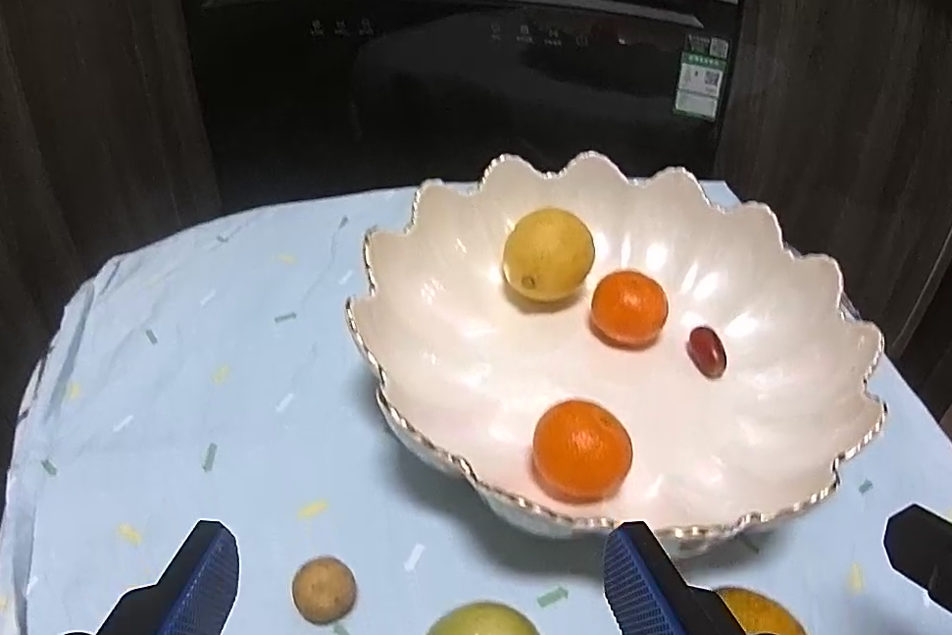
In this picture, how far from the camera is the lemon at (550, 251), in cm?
Around 33.2 centimeters.

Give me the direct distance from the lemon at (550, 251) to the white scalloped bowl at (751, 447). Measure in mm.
roughly 156 millimeters

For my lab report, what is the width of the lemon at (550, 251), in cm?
Maybe 5.2 centimeters.

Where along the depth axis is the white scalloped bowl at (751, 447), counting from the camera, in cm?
That's 28.0 centimeters.

